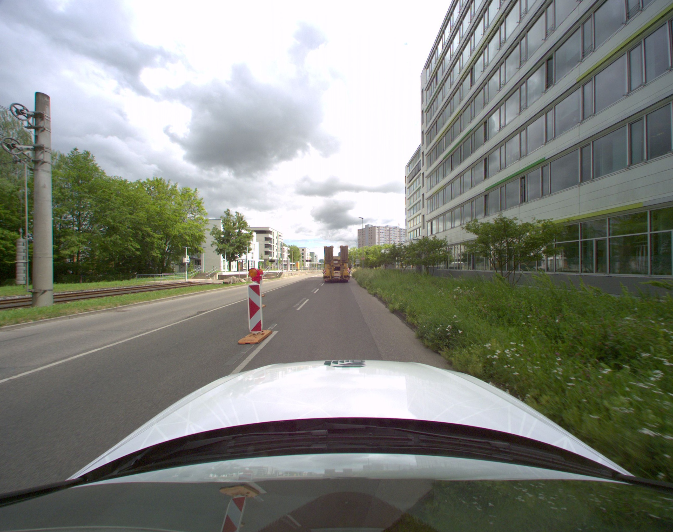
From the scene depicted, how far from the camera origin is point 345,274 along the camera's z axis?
76.6 feet

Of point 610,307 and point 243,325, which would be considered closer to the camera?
point 610,307

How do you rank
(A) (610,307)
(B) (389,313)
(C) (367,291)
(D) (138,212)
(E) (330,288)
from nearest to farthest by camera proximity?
(A) (610,307) → (B) (389,313) → (C) (367,291) → (E) (330,288) → (D) (138,212)

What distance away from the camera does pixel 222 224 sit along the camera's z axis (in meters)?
53.2

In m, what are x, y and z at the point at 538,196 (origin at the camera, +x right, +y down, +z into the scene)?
(12.76, -4.33, 16.32)

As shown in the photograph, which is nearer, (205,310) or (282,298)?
(205,310)

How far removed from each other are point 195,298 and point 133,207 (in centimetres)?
3270

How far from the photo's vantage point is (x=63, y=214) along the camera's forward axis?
1129 inches

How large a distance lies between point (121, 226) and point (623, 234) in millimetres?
44515

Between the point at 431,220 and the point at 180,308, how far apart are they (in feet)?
110

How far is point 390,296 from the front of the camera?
927 centimetres

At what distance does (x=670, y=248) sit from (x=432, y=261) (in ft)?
34.5

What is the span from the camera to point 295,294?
47.1 ft

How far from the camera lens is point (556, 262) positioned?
1521 cm

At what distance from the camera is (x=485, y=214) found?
22.6 meters

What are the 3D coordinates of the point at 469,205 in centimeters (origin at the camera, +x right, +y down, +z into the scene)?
(1269, -573, 2487)

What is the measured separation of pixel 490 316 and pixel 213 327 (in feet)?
21.6

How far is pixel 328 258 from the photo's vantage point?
23.2 meters

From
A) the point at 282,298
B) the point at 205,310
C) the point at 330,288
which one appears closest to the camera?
the point at 205,310

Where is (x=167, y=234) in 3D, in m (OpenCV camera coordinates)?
(-29.18, -4.87, 42.18)

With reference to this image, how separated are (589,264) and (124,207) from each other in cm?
4984

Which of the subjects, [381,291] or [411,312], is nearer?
[411,312]

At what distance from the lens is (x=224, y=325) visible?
6.79 metres
